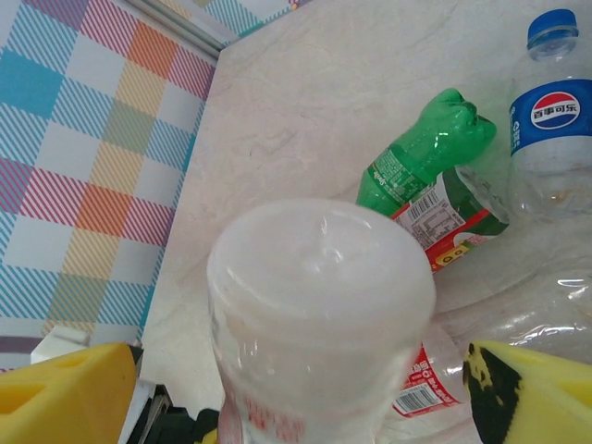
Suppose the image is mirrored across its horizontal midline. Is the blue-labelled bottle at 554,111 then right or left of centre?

right

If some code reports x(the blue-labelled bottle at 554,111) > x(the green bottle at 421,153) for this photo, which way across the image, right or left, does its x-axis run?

right

